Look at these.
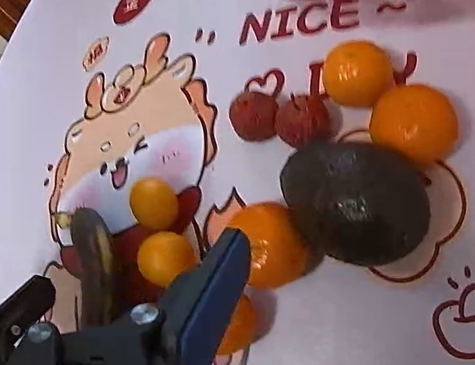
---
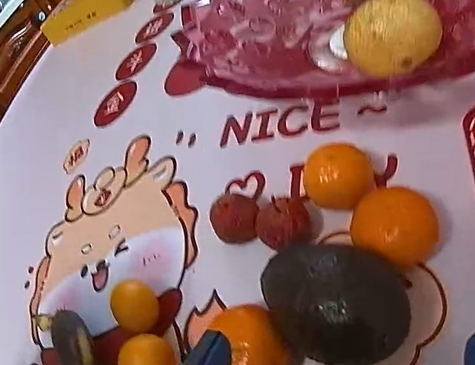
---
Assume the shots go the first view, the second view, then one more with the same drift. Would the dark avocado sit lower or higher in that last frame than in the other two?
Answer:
lower
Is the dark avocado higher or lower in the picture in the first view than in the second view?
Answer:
higher
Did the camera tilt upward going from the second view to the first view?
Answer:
no
